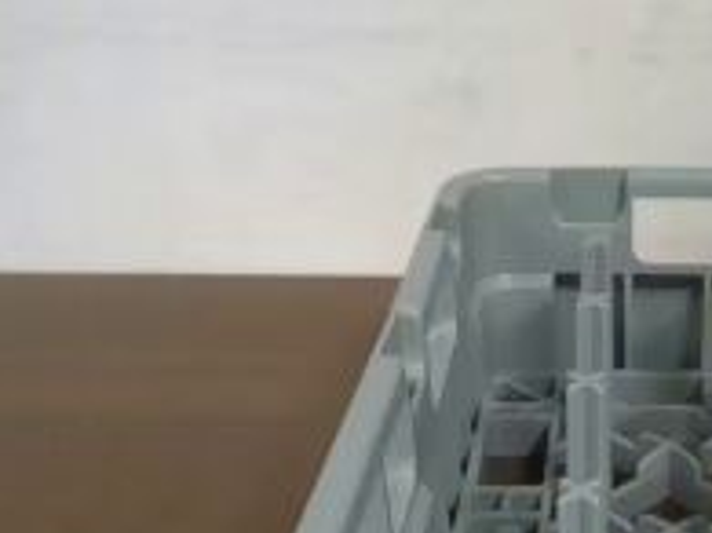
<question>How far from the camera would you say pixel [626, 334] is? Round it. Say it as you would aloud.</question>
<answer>Forty-seven centimetres.</answer>
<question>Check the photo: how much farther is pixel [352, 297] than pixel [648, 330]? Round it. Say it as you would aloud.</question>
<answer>Fourteen centimetres.</answer>
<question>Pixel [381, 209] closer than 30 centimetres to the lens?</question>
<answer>No.</answer>
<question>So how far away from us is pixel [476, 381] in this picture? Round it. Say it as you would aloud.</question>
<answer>Forty-five centimetres.</answer>
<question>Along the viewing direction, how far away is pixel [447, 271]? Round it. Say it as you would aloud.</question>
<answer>Forty centimetres.</answer>
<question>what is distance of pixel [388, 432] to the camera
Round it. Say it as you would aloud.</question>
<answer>Thirty-one centimetres.</answer>
